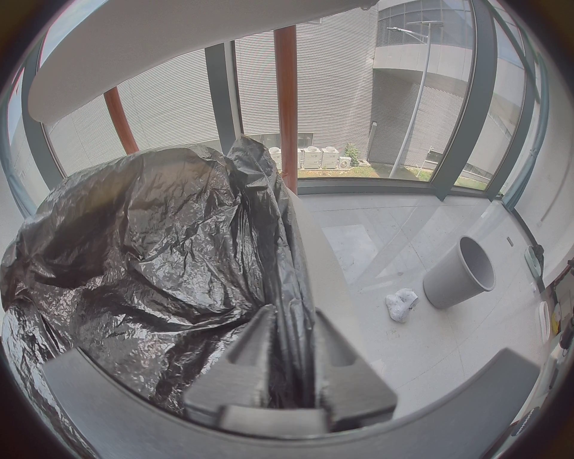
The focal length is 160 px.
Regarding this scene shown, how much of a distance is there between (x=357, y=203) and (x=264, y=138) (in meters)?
0.586

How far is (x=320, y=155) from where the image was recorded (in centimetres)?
73.0

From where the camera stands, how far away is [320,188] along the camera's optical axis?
803 mm

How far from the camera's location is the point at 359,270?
561 mm

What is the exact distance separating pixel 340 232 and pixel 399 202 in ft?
1.709

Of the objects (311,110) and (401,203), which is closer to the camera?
(311,110)

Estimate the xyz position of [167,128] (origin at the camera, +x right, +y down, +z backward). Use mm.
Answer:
(-539, -463, -515)

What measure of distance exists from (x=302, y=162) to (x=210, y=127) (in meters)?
0.472

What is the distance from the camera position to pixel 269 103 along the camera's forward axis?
1.741 feet

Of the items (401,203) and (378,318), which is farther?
(401,203)

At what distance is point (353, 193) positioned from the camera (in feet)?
2.815

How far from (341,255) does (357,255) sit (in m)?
0.070

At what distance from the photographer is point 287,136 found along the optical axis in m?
0.214

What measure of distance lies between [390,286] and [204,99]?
1.056 m

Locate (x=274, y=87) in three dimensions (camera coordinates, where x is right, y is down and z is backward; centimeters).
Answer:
(-4.7, -57.1, -48.4)

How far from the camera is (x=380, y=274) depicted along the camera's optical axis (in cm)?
54.4

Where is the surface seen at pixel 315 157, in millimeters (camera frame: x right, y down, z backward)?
(146, -366, -735)

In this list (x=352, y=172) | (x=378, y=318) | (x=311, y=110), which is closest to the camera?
(x=378, y=318)

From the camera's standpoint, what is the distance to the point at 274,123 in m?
0.598

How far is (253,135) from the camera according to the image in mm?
629

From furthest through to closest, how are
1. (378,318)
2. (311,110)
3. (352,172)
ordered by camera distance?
(352,172)
(311,110)
(378,318)

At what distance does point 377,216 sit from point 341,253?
13.16 inches

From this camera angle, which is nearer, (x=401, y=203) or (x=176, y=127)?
(x=176, y=127)
